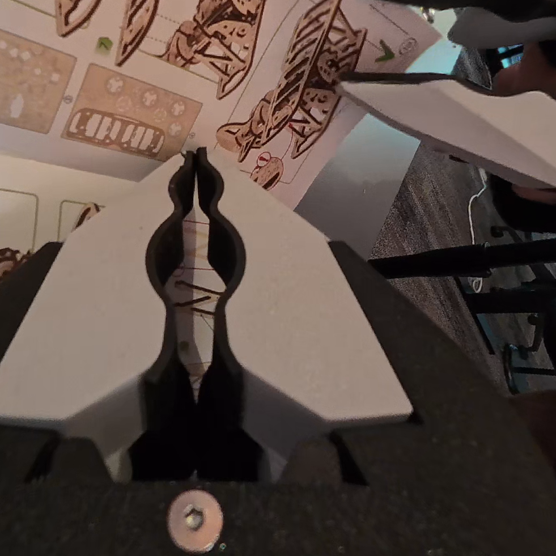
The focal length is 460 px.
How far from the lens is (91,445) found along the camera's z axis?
61 millimetres

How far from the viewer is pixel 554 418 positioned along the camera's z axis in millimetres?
323

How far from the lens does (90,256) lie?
0.088 metres

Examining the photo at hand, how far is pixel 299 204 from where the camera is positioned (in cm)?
21.0

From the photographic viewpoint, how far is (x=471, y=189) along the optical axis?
2559 mm

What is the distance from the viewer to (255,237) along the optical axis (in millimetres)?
98

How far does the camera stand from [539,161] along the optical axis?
0.131m
